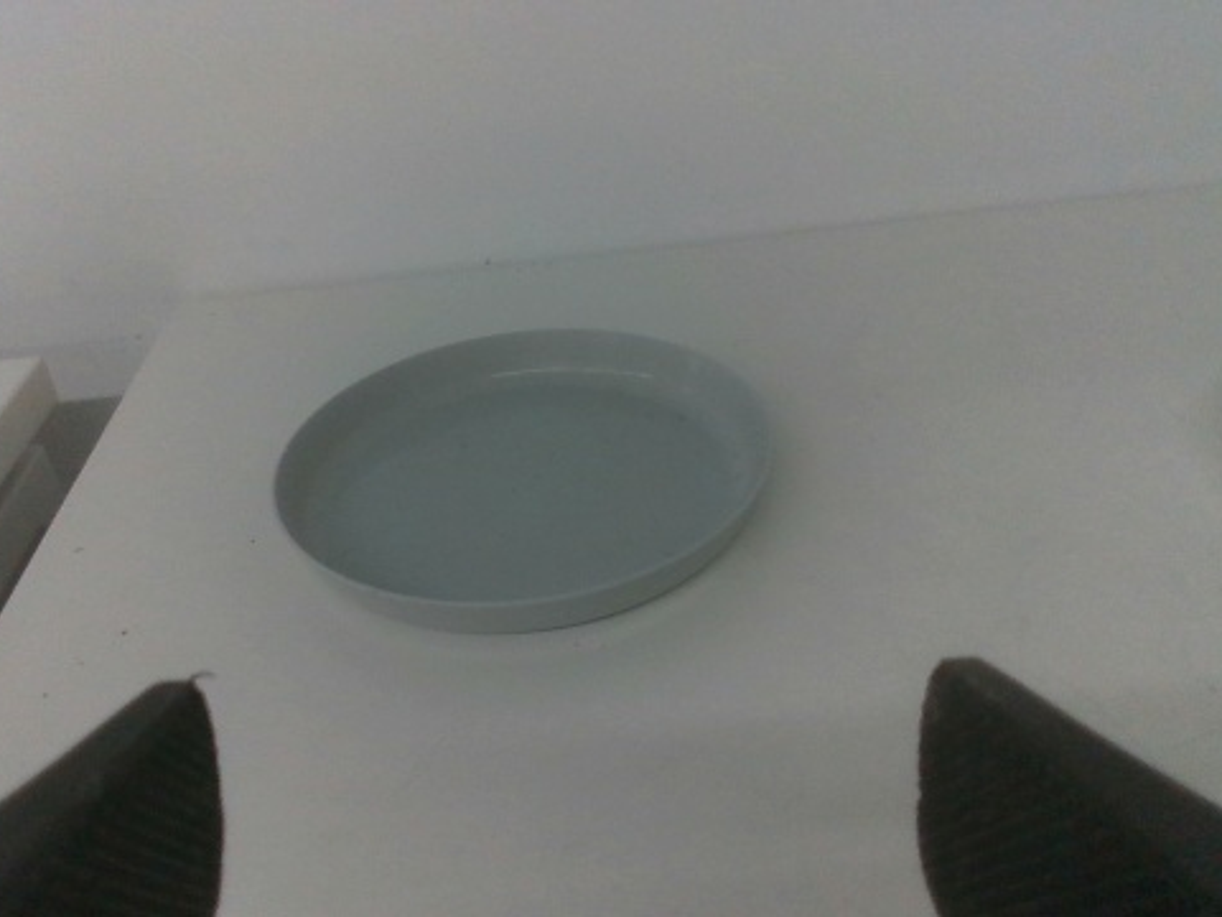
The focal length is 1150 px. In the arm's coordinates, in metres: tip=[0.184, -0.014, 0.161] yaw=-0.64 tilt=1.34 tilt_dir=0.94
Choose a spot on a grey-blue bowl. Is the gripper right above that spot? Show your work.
Grey-blue bowl: at (530, 477)
Where the gripper would land: below the picture
Gap right in the picture ≈ -0.012 m
Gap up in the picture ≈ 0.276 m
Picture right, in the arm's axes = (cos(yaw), sin(yaw)) = (cos(-0.64), sin(-0.64)) = (0.802, -0.597)
Picture up, in the arm's axes = (-sin(yaw), cos(yaw)) = (0.597, 0.802)
Move = gap right × picture right + gap up × picture up = -0.012 × (0.802, -0.597) + 0.276 × (0.597, 0.802) = (0.155, 0.229) m
Goal = tip + move = (0.184, -0.014) + (0.155, 0.229) = (0.339, 0.215) m
Distance to move = √(0.155² + 0.229²) = 0.277 m
Lined up (within 0.02 m)? 0.277 ≥ 0.02, so no
